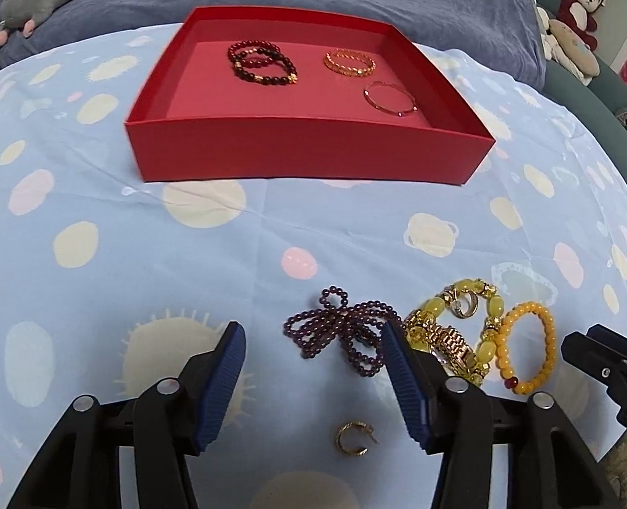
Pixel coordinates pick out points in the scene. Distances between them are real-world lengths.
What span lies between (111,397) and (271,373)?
8.1cm

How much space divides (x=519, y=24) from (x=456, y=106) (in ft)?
4.180

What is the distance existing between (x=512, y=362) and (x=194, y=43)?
41.7 centimetres

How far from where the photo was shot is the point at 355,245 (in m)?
0.177

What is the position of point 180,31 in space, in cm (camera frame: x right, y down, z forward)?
(-12.3, -20.5, 20.9)

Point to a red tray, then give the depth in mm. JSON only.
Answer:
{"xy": [306, 156], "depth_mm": 179}

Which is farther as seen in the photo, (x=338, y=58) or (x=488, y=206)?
(x=338, y=58)

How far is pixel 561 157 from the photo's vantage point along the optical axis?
31.1 cm

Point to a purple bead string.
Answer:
(337,317)

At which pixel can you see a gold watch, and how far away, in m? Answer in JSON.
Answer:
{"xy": [454, 331], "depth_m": 0.147}

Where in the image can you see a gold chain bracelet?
(350, 62)

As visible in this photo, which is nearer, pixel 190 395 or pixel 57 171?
pixel 190 395

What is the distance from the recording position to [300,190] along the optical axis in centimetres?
19.1

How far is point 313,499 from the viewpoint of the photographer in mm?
107

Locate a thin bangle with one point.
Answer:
(390,98)

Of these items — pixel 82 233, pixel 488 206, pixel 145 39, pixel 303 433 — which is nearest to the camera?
pixel 303 433

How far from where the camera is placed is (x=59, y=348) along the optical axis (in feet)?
0.379

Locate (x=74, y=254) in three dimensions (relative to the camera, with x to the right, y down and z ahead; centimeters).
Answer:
(-14.2, 0.1, 14.2)

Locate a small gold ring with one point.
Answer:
[354, 438]

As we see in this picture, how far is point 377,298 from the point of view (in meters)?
0.163

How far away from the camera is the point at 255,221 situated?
0.174m

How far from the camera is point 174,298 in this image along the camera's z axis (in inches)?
5.66
